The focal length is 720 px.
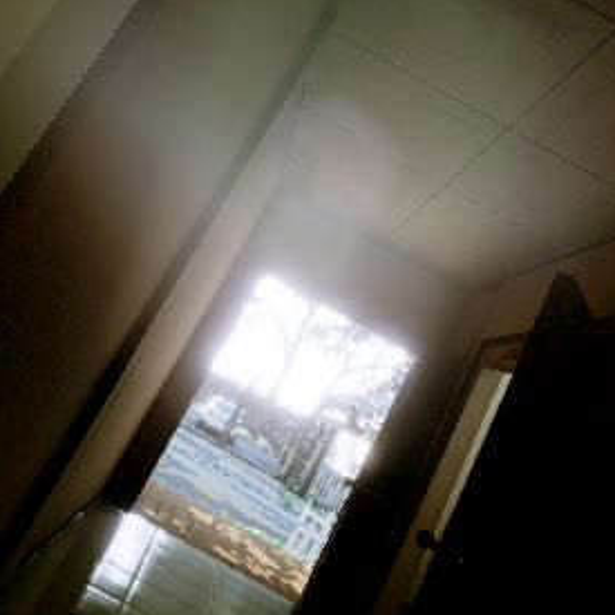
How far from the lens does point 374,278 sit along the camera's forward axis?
610cm

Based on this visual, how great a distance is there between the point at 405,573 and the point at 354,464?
25.8 metres

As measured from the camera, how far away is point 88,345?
2.20 metres

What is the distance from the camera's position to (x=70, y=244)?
1.47 meters

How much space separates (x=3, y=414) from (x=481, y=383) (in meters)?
3.73

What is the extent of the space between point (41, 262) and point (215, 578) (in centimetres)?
439

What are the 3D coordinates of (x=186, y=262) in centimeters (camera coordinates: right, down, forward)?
(-48, -19, 289)

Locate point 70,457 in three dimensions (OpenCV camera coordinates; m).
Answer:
(-0.88, 0.54, 2.77)

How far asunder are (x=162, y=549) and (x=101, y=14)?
4.74 metres

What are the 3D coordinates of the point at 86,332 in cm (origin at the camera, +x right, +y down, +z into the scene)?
(-63, 6, 207)

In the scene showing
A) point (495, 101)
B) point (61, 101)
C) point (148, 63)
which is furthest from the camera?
point (495, 101)

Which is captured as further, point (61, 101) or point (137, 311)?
point (137, 311)

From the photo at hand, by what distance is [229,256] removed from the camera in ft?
16.8

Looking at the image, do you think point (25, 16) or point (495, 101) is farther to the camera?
point (495, 101)

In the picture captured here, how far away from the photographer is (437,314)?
20.1 feet

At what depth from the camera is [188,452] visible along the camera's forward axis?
22.3 m

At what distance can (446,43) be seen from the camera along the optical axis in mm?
2879

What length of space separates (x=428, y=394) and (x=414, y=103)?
302 cm

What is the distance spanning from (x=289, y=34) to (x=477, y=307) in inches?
147

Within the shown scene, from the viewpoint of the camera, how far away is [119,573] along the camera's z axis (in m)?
4.26

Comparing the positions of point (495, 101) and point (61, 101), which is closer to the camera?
point (61, 101)

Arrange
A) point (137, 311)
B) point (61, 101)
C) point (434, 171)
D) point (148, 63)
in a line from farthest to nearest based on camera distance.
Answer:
point (434, 171), point (137, 311), point (148, 63), point (61, 101)

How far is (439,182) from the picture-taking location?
168 inches
